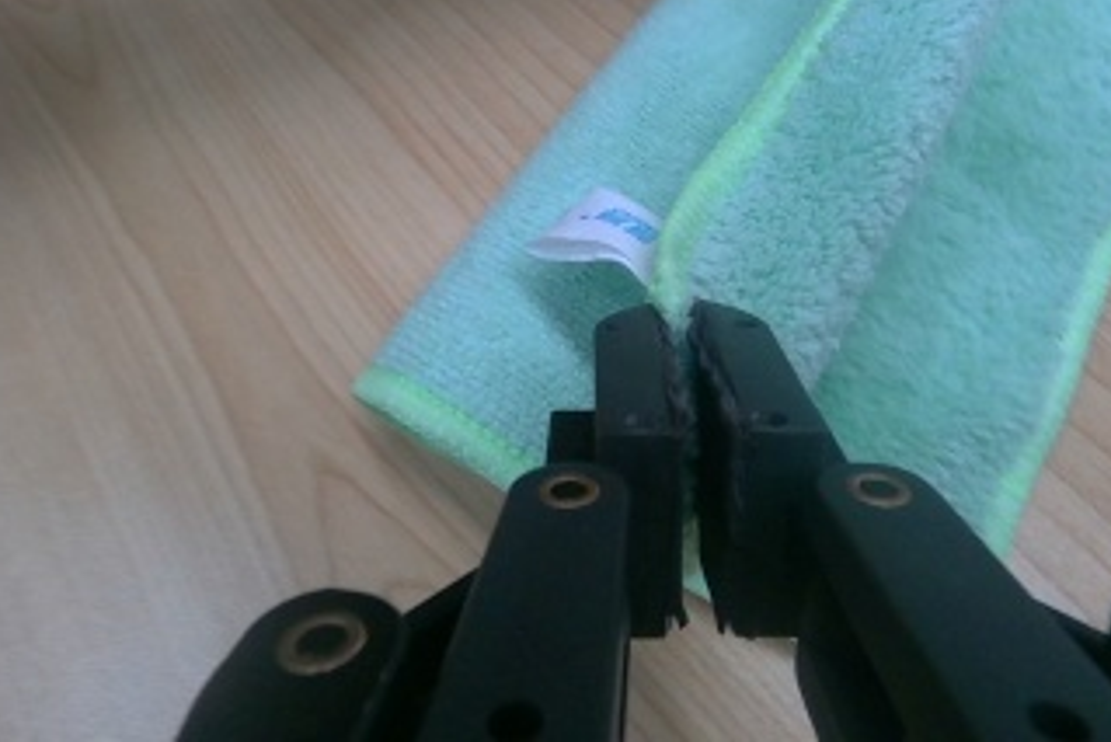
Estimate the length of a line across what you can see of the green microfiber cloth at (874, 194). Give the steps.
Real span ~ 12.4 cm
Edge pixels: (594, 85), (1104, 284)
Apparent span = sqrt((1104 - 594)**2 + (284 - 85)**2) = 547 px
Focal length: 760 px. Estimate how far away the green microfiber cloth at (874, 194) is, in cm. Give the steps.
Depth = focal length * real span / apparent span = 760 * 12.4 / 547 = 17.2 cm
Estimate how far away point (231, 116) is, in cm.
20.3
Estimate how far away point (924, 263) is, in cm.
16.2
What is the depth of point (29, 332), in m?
0.175
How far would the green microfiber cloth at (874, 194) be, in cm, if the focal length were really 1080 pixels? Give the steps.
Depth = focal length * real span / apparent span = 1080 * 12.4 / 547 = 24.5 cm
